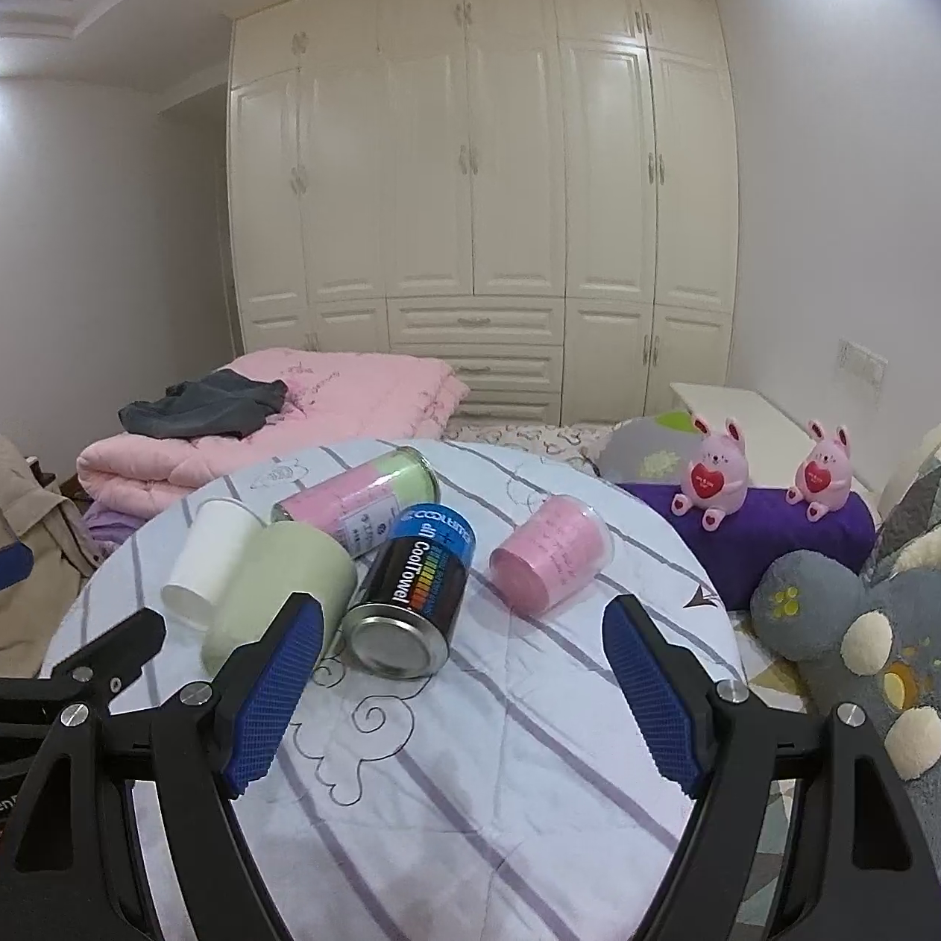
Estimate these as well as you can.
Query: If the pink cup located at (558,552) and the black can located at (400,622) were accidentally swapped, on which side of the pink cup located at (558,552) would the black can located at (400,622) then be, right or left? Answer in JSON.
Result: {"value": "right"}
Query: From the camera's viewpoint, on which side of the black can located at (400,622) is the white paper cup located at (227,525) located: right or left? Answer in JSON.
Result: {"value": "left"}
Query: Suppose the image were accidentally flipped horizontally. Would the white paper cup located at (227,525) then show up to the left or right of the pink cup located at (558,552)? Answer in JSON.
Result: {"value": "right"}
